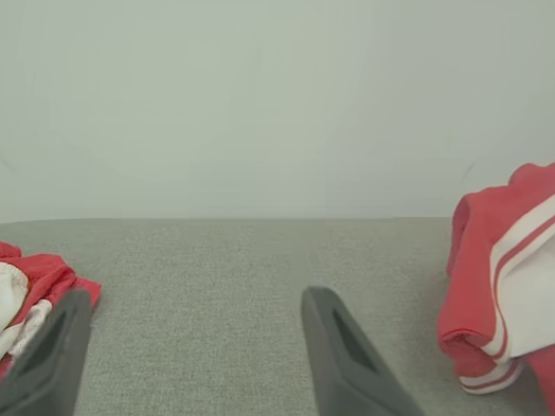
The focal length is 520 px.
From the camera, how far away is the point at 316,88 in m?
0.650

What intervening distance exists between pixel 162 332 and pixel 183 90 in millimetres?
393

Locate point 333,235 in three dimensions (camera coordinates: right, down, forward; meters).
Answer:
(0.049, 0.026, 0.462)

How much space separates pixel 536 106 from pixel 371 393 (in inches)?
26.81

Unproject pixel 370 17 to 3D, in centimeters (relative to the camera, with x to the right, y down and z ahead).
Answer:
(10.1, -21.0, 63.1)

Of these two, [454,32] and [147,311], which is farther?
[454,32]

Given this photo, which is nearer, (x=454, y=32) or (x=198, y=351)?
(x=198, y=351)

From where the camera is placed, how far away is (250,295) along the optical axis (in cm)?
35.6

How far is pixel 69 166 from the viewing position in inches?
25.39

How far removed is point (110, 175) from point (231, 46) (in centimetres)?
21.6

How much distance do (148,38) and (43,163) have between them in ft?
0.671

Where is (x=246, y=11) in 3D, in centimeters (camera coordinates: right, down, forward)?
(-3.7, -22.0, 61.7)

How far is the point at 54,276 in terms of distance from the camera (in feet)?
1.093

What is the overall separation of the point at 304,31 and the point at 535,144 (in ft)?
1.039

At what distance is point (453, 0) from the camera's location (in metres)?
0.635

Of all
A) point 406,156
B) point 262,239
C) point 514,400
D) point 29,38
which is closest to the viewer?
point 514,400

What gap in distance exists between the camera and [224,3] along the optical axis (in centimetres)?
61.1

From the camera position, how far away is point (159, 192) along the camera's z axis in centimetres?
66.8

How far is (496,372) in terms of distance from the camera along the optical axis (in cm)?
26.1

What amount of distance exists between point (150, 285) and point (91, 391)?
11.4cm

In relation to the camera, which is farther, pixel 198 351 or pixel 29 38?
pixel 29 38

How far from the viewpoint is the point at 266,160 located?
671mm

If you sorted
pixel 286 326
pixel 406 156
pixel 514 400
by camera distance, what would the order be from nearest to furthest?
pixel 514 400 → pixel 286 326 → pixel 406 156
